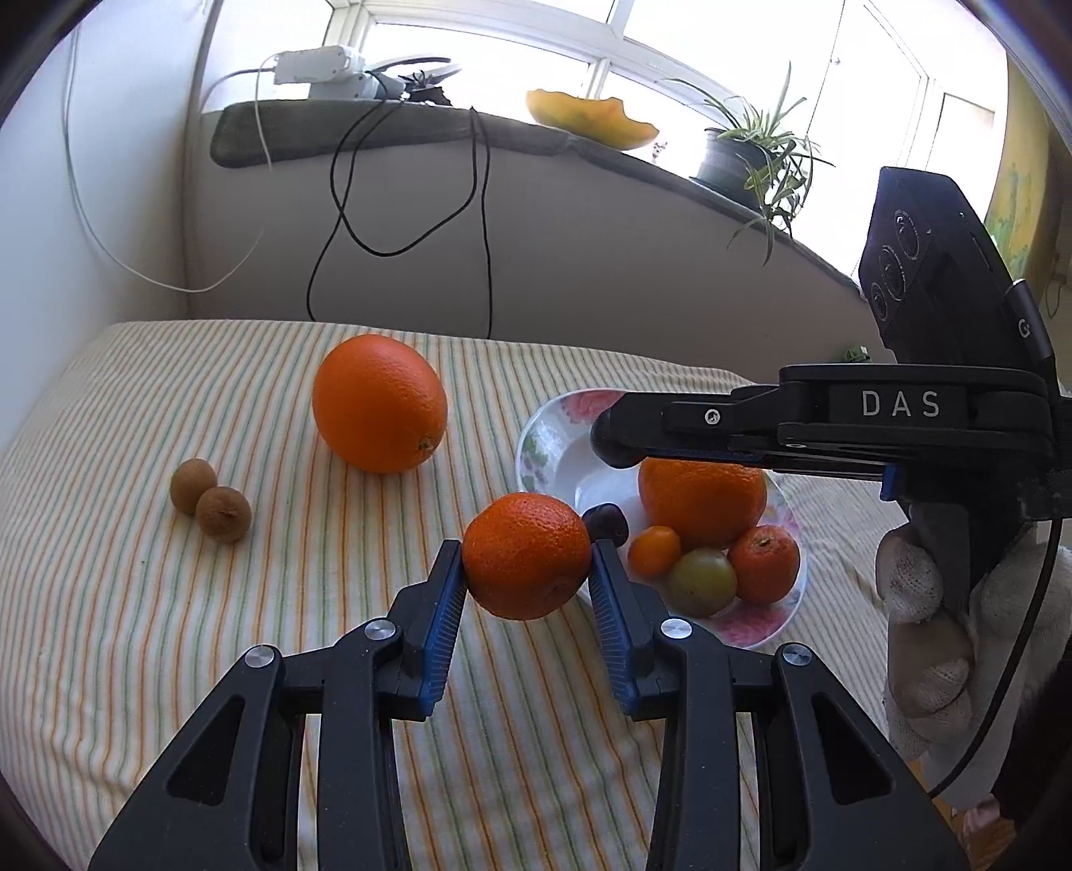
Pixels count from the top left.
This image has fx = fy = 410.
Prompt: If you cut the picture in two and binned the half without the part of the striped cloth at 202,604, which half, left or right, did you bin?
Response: right

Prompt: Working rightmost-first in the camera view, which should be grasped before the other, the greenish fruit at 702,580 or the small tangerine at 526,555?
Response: the greenish fruit

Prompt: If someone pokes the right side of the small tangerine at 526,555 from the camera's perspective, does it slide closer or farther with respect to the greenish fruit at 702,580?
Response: farther

